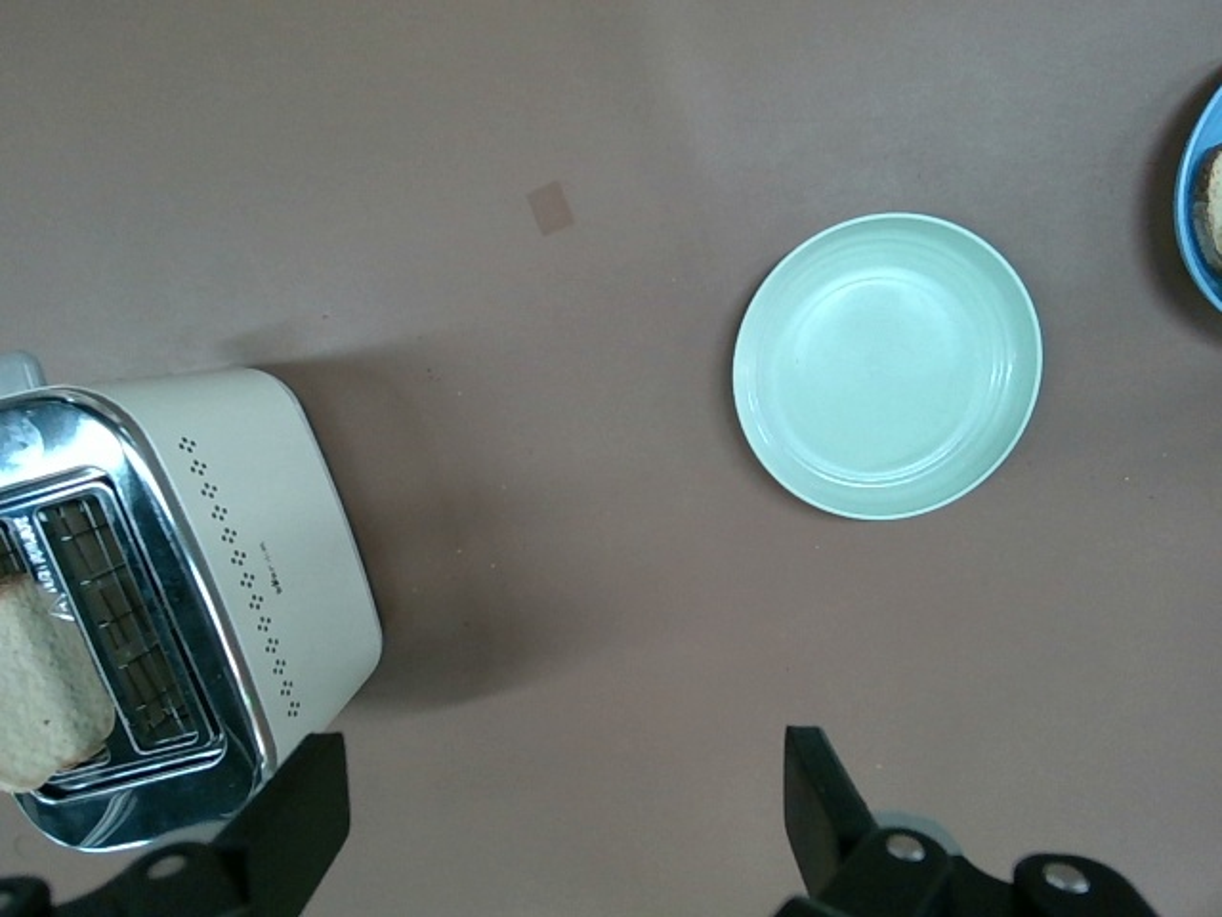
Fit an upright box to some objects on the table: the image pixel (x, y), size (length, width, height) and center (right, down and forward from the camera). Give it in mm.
light green plate: [886, 365]; [195, 193, 17]; [182, -59, 496] mm

